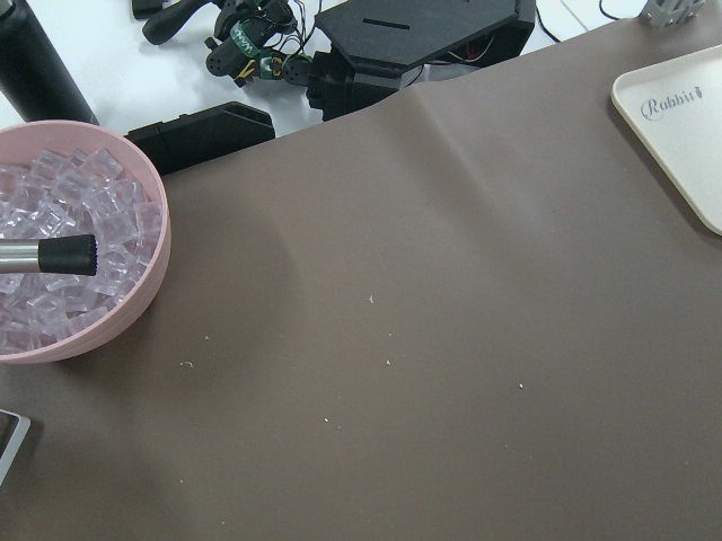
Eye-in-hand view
1. How far does the surface at column 140, row 387 lie from the point of view of this shot?
A: 68.6 centimeters B: 43.0 centimeters C: 174.7 centimeters D: 109.5 centimeters
B
2. The surface at column 229, row 471 closer than the surface at column 468, row 165?
A: No B: Yes
B
3. How far does the surface at column 320, row 80 lie from the point of view of this shot?
A: 11.5 centimeters B: 34.8 centimeters C: 20.0 centimeters D: 60.6 centimeters
D
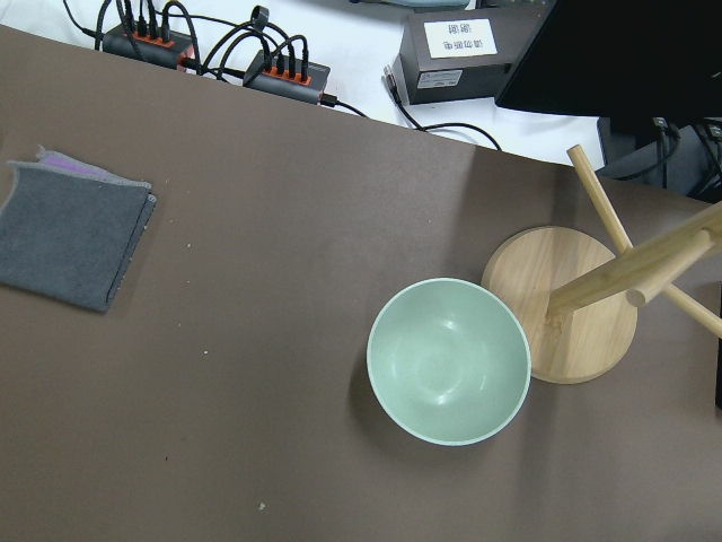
4. How far does the surface at column 27, row 167 lie from the point of view of this shot?
A: 30.4 centimeters B: 48.4 centimeters
B
5. The surface at column 292, row 351 closer than the surface at column 580, row 129?
A: No B: Yes
B
6. How far does the surface at column 103, row 351 lie from the point of view of this shot?
A: 45.5 centimeters B: 21.5 centimeters
A
